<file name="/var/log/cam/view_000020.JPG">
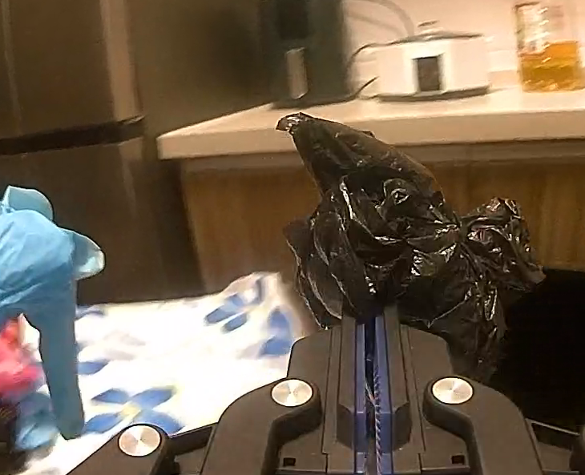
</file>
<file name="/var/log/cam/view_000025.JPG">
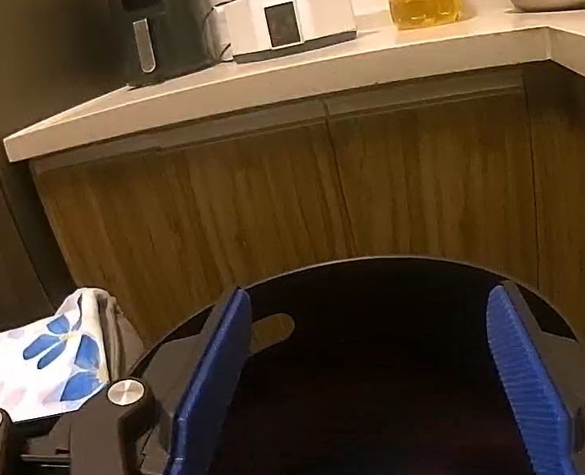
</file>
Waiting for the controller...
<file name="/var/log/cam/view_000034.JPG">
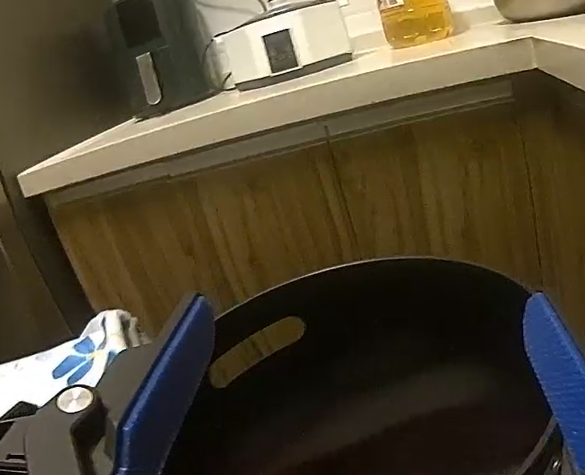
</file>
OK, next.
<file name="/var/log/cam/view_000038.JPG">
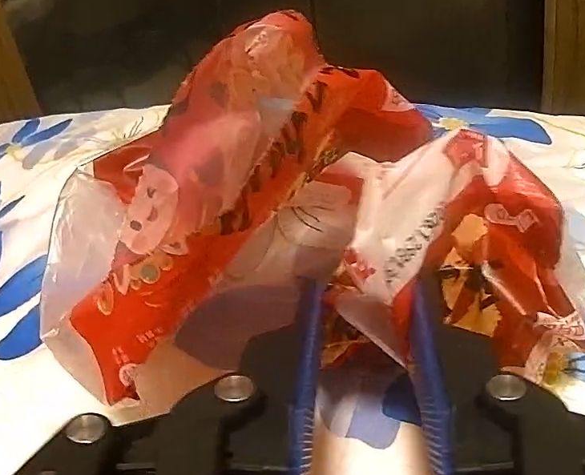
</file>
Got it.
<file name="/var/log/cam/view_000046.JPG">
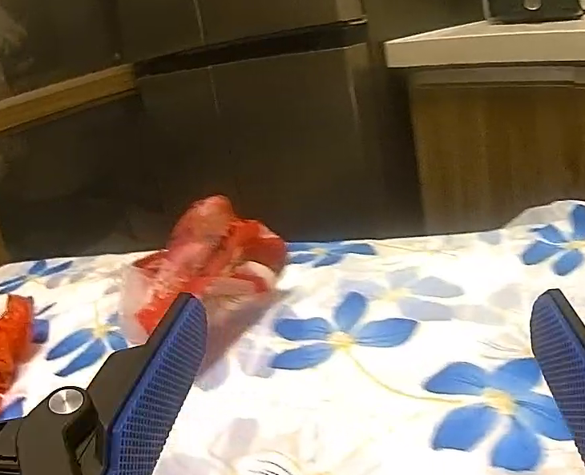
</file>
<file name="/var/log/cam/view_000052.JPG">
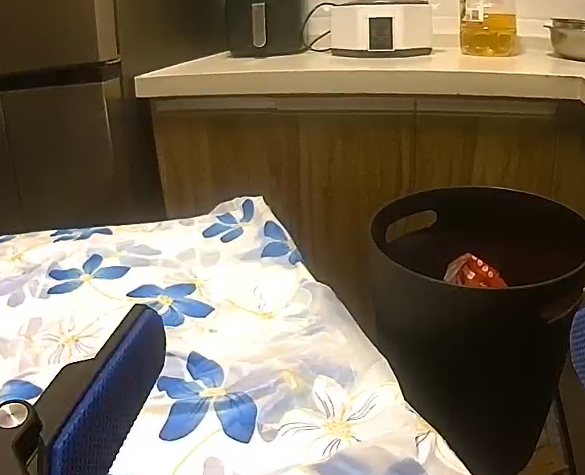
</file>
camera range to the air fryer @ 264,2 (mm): 1235
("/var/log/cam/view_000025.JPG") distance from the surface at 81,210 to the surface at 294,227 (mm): 431
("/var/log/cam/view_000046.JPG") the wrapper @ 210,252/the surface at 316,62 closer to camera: wrapper @ 210,252
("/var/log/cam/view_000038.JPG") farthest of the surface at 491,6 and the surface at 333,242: surface at 491,6
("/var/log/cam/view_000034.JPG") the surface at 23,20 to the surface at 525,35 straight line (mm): 1045
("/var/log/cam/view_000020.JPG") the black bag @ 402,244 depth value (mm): 122
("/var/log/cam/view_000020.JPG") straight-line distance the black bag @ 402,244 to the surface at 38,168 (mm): 1185
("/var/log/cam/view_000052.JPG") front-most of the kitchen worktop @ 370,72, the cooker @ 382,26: kitchen worktop
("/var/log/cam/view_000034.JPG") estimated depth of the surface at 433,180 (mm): 757
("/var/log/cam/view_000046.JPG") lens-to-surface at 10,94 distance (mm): 1093
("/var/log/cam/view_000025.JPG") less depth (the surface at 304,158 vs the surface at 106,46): surface at 304,158
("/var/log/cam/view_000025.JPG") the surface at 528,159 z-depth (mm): 679
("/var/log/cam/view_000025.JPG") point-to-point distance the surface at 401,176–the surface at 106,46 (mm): 914
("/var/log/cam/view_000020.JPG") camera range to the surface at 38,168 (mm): 1098
